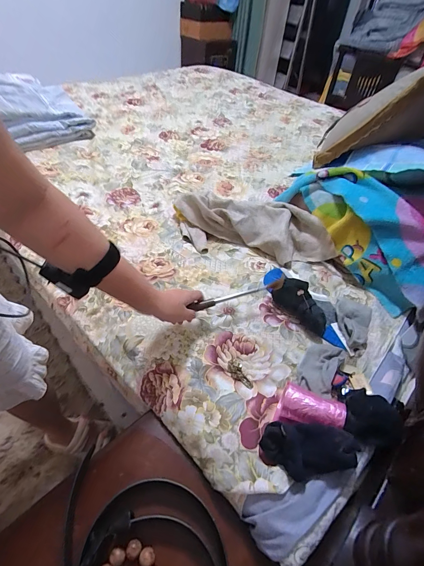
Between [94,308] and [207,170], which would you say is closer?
[94,308]

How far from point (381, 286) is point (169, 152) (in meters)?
0.864

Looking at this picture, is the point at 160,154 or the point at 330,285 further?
the point at 160,154

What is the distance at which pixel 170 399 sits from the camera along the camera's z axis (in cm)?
48.6

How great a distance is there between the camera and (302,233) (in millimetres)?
731

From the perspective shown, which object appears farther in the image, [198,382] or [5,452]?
[5,452]

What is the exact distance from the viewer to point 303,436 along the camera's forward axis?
40.5 centimetres

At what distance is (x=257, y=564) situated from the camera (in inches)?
15.02

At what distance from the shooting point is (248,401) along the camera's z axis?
47.1cm

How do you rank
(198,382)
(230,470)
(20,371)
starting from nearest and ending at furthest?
(230,470)
(198,382)
(20,371)

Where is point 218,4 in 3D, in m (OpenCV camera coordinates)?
(0.046, -1.886, 2.004)

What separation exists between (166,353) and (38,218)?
304mm

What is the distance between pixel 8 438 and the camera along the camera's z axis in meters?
0.860

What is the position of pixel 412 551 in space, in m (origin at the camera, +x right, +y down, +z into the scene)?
(0.170, 0.227, 0.250)

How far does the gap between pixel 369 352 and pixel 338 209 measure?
33.5 centimetres

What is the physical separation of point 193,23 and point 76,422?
2622mm

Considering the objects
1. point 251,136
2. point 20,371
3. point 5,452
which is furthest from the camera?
point 251,136

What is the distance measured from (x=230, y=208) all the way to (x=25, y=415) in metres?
0.712

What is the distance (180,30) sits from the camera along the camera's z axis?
2243 millimetres

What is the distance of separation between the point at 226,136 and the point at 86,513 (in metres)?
1.267

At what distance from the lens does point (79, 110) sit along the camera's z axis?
3.561ft

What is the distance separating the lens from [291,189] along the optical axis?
2.584 ft

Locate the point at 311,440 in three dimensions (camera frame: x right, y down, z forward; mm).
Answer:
(134, 212, 398)
